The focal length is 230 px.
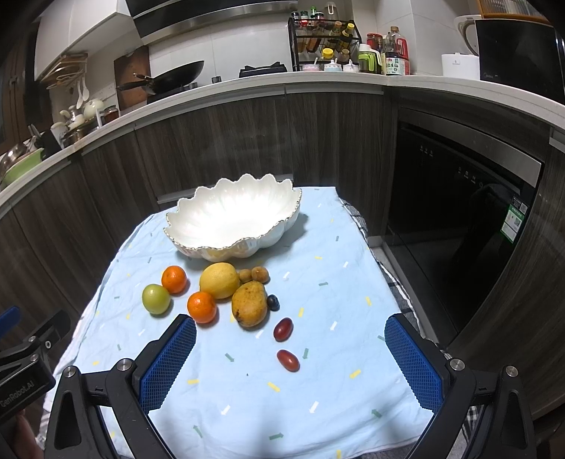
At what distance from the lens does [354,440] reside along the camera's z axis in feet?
0.458

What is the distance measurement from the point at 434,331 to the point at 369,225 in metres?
0.550

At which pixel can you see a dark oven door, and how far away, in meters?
(465, 216), 0.434 meters

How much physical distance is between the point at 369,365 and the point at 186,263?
13.98 inches

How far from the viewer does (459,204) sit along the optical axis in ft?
1.479

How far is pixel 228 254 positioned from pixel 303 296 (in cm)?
13.4

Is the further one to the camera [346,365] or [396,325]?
[346,365]

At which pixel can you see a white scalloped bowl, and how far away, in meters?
[235,219], 0.516 meters

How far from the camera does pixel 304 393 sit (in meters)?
0.196

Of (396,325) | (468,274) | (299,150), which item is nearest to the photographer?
(396,325)

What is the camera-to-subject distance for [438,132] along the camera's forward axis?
0.476 metres

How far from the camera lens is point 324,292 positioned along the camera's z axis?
31.6 cm

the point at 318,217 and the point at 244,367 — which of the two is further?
the point at 318,217

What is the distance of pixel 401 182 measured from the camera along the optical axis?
753 millimetres

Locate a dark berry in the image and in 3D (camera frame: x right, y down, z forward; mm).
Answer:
(273, 302), at (-13, 98, 297)

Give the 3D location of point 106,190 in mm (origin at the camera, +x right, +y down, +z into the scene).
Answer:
(-806, -201, 814)

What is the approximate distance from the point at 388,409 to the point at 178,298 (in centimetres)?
33.7

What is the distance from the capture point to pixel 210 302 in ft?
0.943

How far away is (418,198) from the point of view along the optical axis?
66.0 centimetres

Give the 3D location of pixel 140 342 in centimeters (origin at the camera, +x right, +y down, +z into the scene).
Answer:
(-21.4, 16.2, 26.2)
